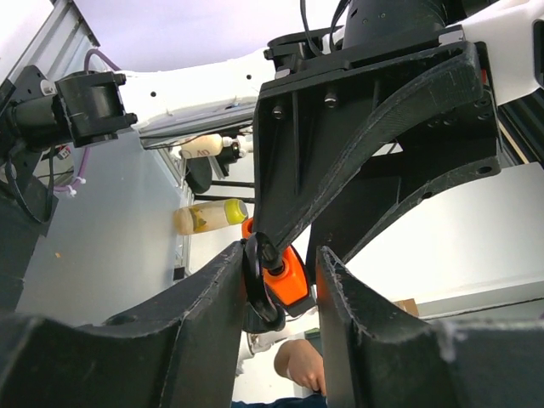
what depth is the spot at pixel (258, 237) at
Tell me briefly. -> Close to 157 millimetres.
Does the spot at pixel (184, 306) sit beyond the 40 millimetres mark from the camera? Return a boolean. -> true
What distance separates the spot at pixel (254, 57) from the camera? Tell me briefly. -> Roughly 482 millimetres.
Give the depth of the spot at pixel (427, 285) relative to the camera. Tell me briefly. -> It's 2334 millimetres away.
